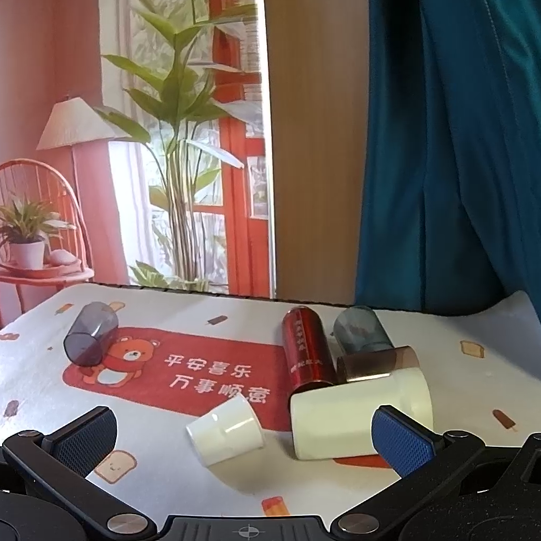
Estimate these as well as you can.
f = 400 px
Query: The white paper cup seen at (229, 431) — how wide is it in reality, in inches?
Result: Around 2.7 inches.
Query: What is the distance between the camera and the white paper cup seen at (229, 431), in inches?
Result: Around 14.9 inches.
